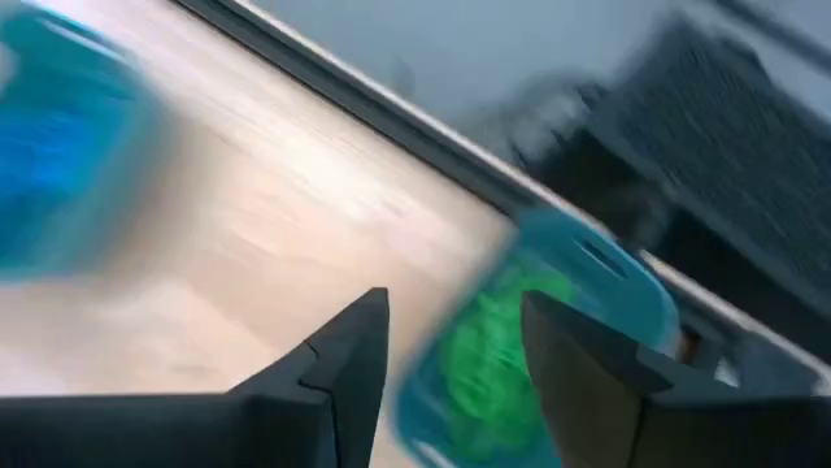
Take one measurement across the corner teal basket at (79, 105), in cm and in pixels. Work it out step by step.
Real size ≈ 14.5 cm
Edge pixels: (81, 26), (81, 267)
Apparent size = 267 - 26 = 241 px
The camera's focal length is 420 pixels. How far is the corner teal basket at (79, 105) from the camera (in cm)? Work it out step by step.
Depth = focal length × real size / apparent size = 420 × 14.5 / 241 = 25.3 cm
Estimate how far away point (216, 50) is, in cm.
29.0
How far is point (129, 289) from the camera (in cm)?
27.0
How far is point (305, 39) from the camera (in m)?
0.280
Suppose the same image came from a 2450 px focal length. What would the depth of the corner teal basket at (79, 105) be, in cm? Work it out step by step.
Depth = focal length × real size / apparent size = 2450 × 14.5 / 241 = 147.4 cm
